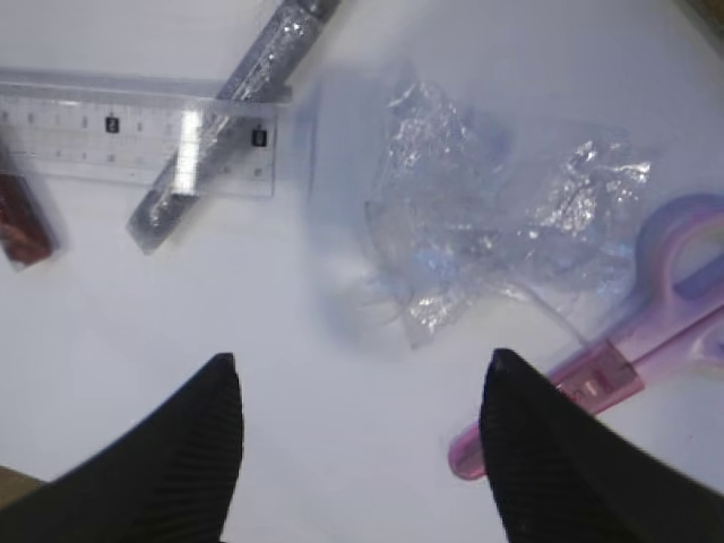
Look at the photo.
Prompt: Want the scissors closer to the image centre? Push it from which side, left or right?
Response: right

Prompt: When listing objects in order starting from the image's right edge, does the scissors come before or after the gripper?
Response: before

